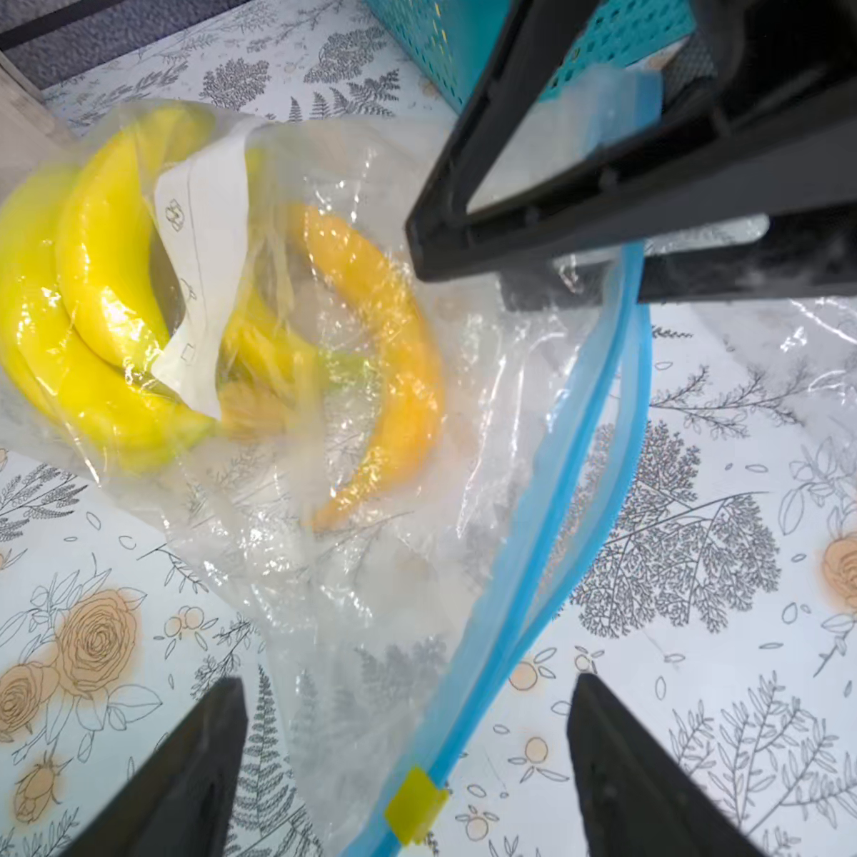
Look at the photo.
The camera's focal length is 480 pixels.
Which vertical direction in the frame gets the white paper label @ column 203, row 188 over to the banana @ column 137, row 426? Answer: down
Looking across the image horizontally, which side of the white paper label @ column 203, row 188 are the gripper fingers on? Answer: right
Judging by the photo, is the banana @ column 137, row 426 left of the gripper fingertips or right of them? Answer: left
